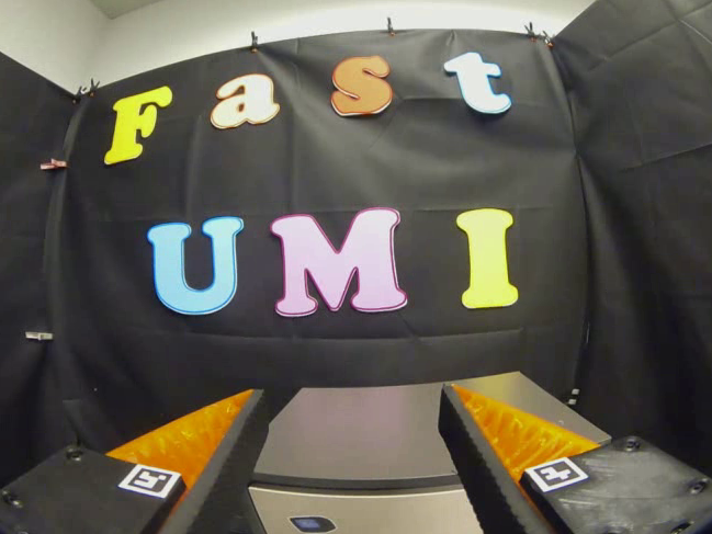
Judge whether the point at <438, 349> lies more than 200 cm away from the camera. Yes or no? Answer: no
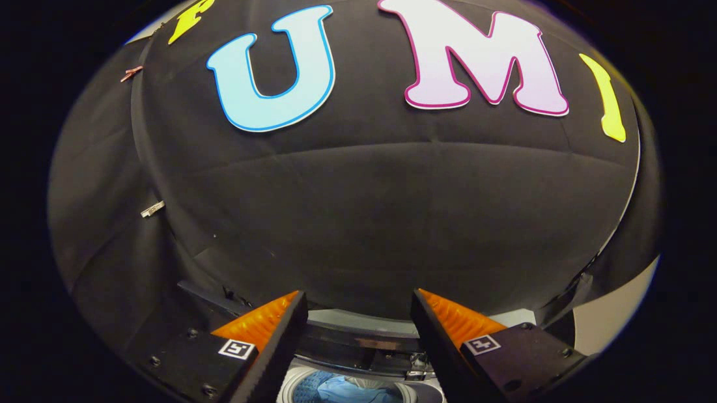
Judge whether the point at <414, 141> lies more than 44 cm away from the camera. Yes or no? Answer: no
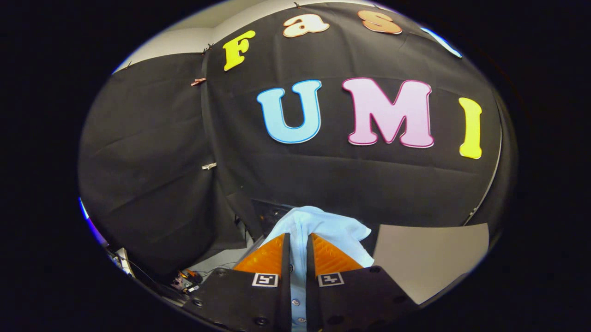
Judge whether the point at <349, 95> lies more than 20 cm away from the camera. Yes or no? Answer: yes
